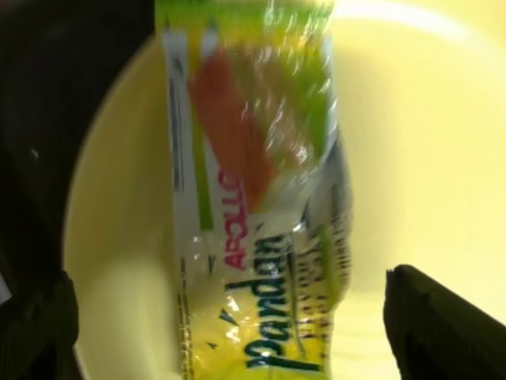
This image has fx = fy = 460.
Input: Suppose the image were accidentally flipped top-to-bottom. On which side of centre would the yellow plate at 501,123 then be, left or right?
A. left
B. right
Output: B
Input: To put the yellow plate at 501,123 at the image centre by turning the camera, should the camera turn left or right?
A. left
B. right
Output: B
